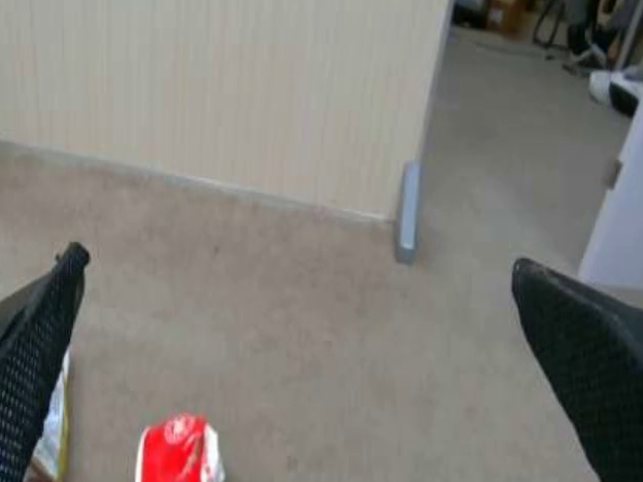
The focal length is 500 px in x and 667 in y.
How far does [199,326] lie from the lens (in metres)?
0.756

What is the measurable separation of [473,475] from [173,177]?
77.6cm

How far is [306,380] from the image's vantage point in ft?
2.342

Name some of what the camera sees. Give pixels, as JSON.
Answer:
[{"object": "wrapper", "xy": [53, 443]}]

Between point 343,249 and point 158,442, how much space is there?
1.829 ft

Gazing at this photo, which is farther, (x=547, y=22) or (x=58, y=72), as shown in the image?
(x=547, y=22)

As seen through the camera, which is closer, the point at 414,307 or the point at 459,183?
the point at 414,307

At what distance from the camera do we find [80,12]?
100.1 cm

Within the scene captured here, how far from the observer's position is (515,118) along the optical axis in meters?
2.101

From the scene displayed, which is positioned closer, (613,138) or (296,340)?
(296,340)

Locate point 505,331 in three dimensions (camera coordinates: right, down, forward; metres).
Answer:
(0.320, 0.120, 0.918)

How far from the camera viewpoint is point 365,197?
44.74 inches

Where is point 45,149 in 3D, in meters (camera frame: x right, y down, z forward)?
(-0.625, -0.157, 1.089)

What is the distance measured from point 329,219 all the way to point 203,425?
0.626m

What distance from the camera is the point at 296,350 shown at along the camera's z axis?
76.1cm

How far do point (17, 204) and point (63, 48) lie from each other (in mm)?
276

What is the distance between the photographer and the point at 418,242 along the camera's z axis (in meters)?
1.116

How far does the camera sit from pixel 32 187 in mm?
968
